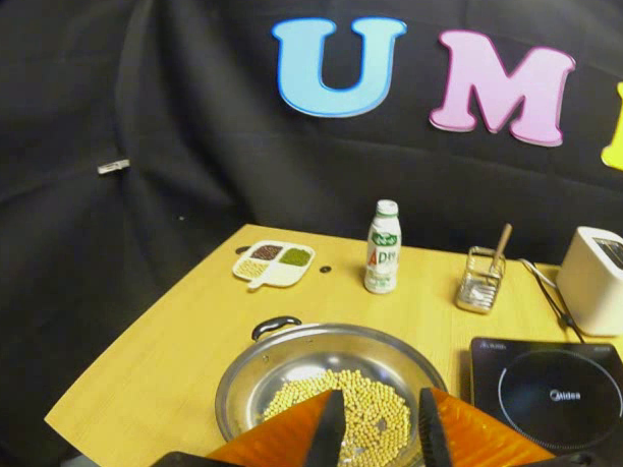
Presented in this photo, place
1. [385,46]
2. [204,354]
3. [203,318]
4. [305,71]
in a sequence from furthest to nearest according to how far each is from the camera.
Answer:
[305,71]
[385,46]
[203,318]
[204,354]

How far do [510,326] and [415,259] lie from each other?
309 millimetres

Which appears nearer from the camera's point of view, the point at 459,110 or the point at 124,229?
the point at 459,110

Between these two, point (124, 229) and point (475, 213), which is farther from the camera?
point (124, 229)

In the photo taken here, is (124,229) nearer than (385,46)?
No

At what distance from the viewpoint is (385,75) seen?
69.7 centimetres

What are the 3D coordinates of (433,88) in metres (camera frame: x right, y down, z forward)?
(0.277, -0.411, 0.684)

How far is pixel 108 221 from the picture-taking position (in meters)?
0.883

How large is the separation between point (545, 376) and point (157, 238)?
1.088 m

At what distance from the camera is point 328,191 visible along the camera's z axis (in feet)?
2.895

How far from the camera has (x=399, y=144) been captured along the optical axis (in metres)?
0.775

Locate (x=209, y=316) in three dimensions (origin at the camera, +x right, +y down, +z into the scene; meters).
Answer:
(-0.200, 0.174, 0.582)

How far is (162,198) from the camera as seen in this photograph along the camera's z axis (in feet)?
3.175

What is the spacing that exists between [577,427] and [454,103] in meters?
0.794

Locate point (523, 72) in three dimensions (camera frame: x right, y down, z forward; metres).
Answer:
(0.491, -0.467, 0.584)

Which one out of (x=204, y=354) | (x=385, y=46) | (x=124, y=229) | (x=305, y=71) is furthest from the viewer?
(x=124, y=229)

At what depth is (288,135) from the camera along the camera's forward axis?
83.9 centimetres

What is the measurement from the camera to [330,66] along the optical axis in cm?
72.3

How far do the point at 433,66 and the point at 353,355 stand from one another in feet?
2.425

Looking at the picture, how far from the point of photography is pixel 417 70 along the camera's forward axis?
0.676m

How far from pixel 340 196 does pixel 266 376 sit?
0.594m

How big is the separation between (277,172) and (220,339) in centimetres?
53.4

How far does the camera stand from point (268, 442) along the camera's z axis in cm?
9.6
